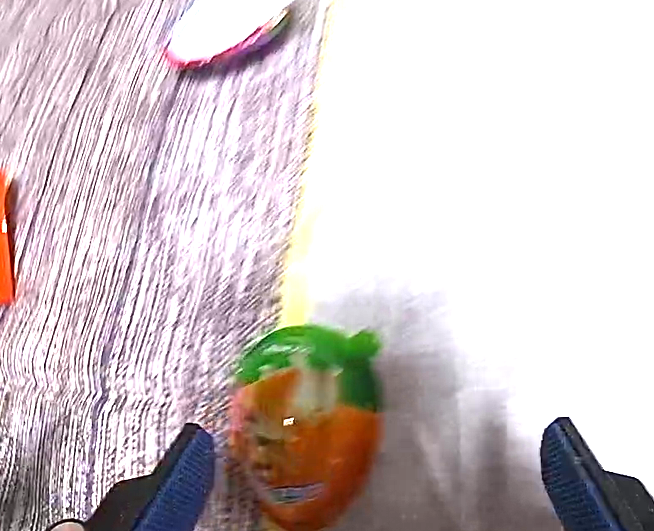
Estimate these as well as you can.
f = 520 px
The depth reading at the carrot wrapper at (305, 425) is 152 mm.
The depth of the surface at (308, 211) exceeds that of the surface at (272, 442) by 52 mm.
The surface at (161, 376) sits 197 mm from the camera.
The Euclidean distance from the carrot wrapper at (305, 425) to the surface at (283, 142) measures 125 mm.
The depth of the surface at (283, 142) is 222 mm.
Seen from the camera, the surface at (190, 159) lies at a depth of 235 mm.
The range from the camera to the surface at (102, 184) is 252 mm.
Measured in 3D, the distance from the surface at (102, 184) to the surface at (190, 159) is 56 mm.
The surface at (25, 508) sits 195 mm from the camera.
